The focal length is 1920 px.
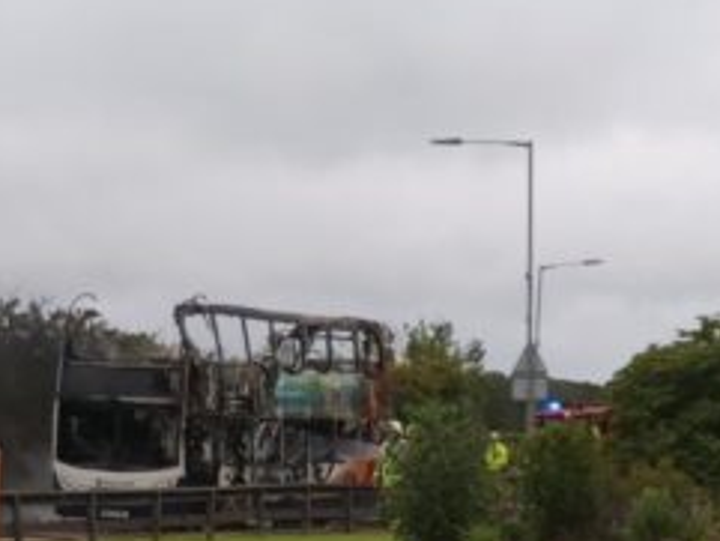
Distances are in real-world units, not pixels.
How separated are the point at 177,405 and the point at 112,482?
1700mm

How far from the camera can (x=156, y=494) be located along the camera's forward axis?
86.7 ft

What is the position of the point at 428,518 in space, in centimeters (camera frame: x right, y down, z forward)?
(78, 280, 2165)

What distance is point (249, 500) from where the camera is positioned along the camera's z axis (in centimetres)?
2951

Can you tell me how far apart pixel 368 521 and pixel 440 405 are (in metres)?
9.70

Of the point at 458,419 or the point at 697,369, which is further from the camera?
the point at 697,369

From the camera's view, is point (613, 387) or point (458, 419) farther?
point (613, 387)

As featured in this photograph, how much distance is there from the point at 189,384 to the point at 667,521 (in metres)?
12.3

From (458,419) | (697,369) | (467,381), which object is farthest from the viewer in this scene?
(467,381)

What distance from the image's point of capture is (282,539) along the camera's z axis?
27.8 metres

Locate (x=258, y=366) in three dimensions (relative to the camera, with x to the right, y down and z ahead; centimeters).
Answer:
(-175, 165, 3308)

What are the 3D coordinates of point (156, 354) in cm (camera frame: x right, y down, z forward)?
(-359, 148, 3390)

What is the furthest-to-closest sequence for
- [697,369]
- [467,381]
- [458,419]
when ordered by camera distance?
[467,381]
[697,369]
[458,419]

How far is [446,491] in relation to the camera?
2168 centimetres

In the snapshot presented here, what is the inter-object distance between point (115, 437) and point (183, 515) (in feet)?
12.3

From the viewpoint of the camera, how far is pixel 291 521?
30451 mm

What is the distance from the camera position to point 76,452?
30953 millimetres

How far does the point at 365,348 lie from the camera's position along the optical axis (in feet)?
118

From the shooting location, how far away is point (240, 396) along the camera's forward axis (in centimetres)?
3285

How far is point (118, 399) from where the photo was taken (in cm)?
3098

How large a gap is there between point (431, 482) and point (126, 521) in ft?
20.5

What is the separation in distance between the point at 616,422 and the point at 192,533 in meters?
18.1
